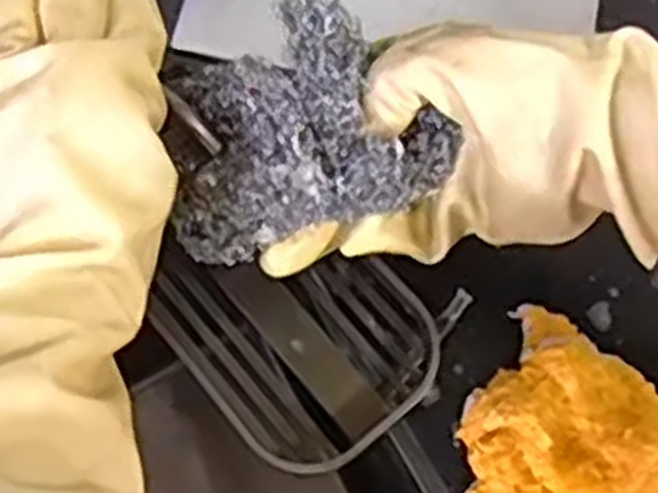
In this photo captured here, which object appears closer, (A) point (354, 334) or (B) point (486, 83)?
(B) point (486, 83)

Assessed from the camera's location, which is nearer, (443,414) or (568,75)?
(568,75)

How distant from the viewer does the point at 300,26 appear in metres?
0.39

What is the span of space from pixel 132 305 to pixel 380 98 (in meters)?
0.12

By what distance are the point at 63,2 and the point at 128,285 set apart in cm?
11.1

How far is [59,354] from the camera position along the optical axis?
0.994 ft

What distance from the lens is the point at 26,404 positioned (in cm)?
29.1

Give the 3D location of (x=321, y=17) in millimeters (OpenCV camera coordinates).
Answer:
(-3, -86, 381)

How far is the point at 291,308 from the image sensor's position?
44.1 cm

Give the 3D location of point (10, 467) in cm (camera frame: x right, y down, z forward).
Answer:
(-8.8, 6.1, 28.7)

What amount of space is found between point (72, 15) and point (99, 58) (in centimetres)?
2.9

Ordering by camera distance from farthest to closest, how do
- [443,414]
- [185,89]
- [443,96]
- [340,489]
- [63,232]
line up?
[340,489] → [443,414] → [185,89] → [443,96] → [63,232]

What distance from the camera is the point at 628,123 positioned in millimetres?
359

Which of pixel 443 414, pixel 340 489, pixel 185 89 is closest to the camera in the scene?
pixel 185 89

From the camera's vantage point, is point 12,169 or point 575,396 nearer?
point 12,169

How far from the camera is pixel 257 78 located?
0.39 m

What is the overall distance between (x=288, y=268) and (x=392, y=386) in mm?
76

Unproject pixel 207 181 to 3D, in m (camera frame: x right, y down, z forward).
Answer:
(-0.048, -0.026, 0.403)

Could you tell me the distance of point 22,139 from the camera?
13.42 inches

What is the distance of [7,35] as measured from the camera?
375 millimetres

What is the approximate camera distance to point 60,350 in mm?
304

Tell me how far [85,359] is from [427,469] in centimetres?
20.4

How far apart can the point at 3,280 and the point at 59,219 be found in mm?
26
